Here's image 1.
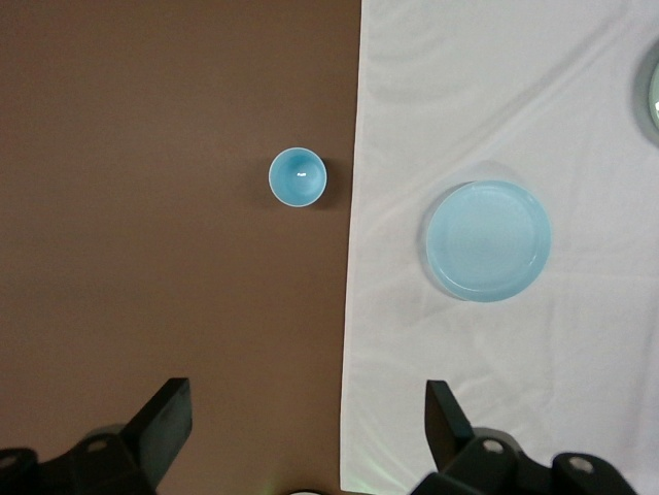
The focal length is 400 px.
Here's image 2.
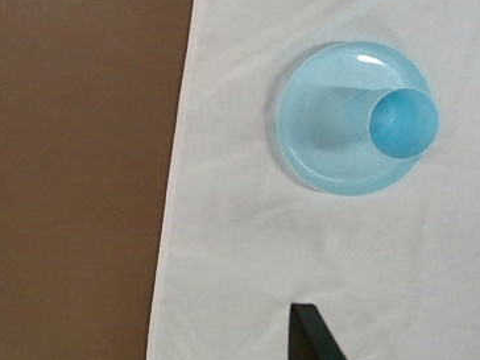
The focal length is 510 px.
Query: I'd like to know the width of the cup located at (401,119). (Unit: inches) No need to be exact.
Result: 3
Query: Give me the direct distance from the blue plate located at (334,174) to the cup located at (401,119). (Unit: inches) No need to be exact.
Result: 4
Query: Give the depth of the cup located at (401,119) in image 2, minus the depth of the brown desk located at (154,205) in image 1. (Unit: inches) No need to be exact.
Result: -3
